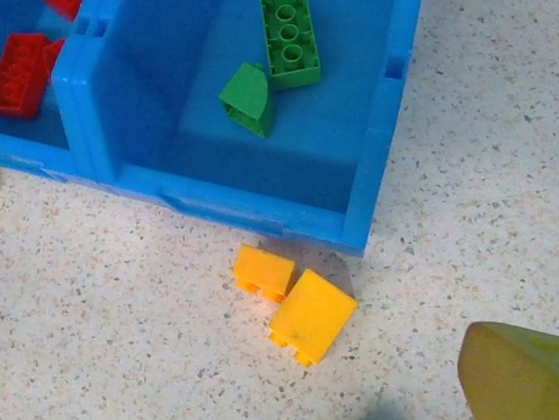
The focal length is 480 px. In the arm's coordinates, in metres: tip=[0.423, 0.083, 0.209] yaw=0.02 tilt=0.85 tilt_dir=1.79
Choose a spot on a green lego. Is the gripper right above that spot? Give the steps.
Green lego: pixel (293, 54)
Spot straight below the gripper: (293, 353)
Offset right in the image ≈ 0.011 m
Offset up in the image ≈ 0.184 m
Image right, in the arm's axes = (cos(yaw), sin(yaw)) = (cos(0.02), sin(0.02)) = (1.000, 0.020)
Image up, in the arm's axes = (-sin(yaw), cos(yaw)) = (-0.020, 1.000)
Move = offset right × image right + offset up × image up = 0.011 × (1.000, 0.020) + 0.184 × (-0.020, 1.000) = (0.007, 0.184) m
New position = tip + move = (0.423, 0.083) + (0.007, 0.184) = (0.430, 0.267) m
Length of the move = √(0.007² + 0.184²) = 0.184 m
Lined up (within 0.02 m)? 0.184 ≥ 0.02, so no
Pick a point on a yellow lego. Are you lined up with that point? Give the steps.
Yellow lego: pixel (315, 312)
Spot straight below the gripper: (293, 353)
Offset right in the image ≈ 0.012 m
Offset up in the image ≈ 0.020 m
Image right, in the arm's axes = (cos(yaw), sin(yaw)) = (cos(0.02), sin(0.02)) = (1.000, 0.020)
Image up, in the arm's axes = (-sin(yaw), cos(yaw)) = (-0.020, 1.000)
Move = offset right × image right + offset up × image up = 0.012 × (1.000, 0.020) + 0.020 × (-0.020, 1.000) = (0.012, 0.020) m
New position = tip + move = (0.423, 0.083) + (0.012, 0.020) = (0.435, 0.103) m
Length of the move = √(0.012² + 0.020²) = 0.023 m
Lined up (within 0.02 m)? 0.023 ≥ 0.02, so no
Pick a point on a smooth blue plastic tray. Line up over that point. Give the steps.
Smooth blue plastic tray: pixel (131, 123)
Spot straight below the gripper: (293, 353)
Offset right in the image ≈ -0.083 m
Offset up in the image ≈ 0.124 m
Image right, in the arm's axes = (cos(yaw), sin(yaw)) = (cos(0.02), sin(0.02)) = (1.000, 0.020)
Image up, in the arm's axes = (-sin(yaw), cos(yaw)) = (-0.020, 1.000)
Move = offset right × image right + offset up × image up = -0.083 × (1.000, 0.020) + 0.124 × (-0.020, 1.000) = (-0.085, 0.122) m
New position = tip + move = (0.423, 0.083) + (-0.085, 0.122) = (0.338, 0.205) m
Length of the move = √((-0.085)² + 0.122²) = 0.149 m
Lined up before moving (within 0.02 m)? 0.149 ≥ 0.02, so no
